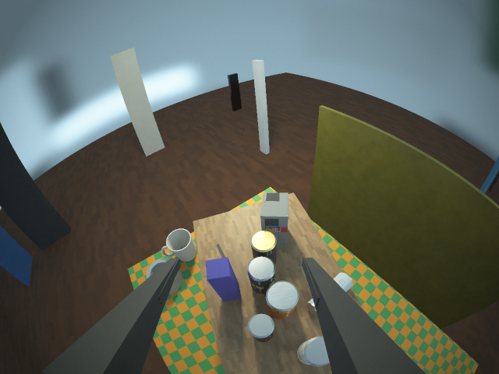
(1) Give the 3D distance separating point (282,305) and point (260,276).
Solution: 3 inches
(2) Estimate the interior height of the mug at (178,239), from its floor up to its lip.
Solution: 3 inches
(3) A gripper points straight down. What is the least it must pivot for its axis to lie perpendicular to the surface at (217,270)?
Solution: 0 deg
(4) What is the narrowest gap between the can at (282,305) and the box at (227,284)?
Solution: 3 inches
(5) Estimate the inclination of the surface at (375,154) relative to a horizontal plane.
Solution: 90 deg
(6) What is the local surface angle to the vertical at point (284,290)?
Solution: 90 deg
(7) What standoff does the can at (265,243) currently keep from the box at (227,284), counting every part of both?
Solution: 3 inches
